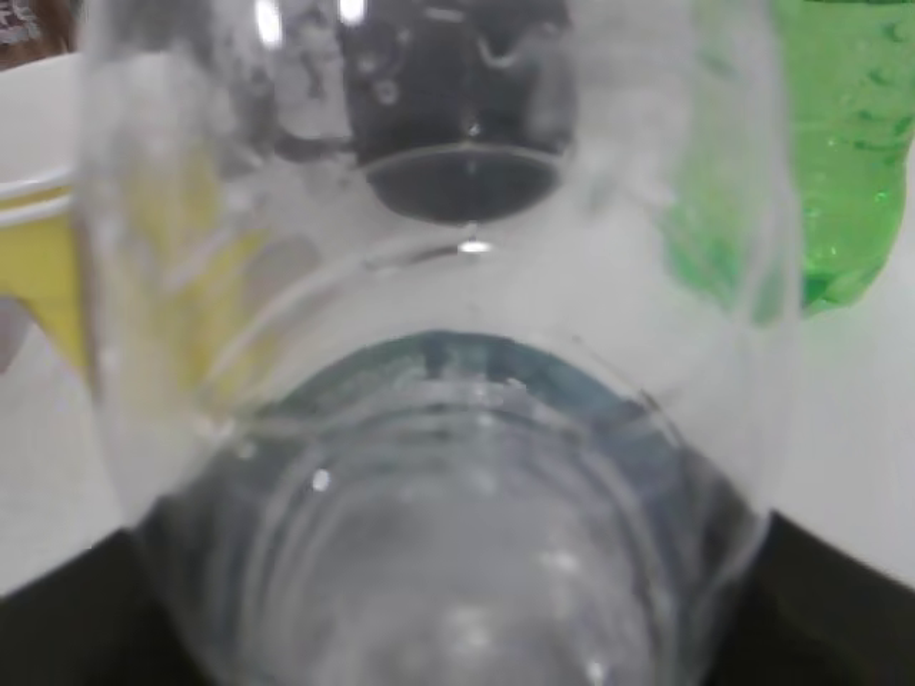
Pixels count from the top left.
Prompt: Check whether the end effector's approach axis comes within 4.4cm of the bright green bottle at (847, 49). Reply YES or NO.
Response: NO

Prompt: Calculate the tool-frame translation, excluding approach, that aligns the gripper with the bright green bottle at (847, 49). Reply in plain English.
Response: The alignment correction needed for the bright green bottle at (847, 49) in gripper coordinates is 8.2cm right and 6.3cm up.

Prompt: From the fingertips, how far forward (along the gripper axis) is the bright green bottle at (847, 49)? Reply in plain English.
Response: Along the gripper's pointing direction, the bright green bottle at (847, 49) lies ahead of the fingertips by 5.3cm.

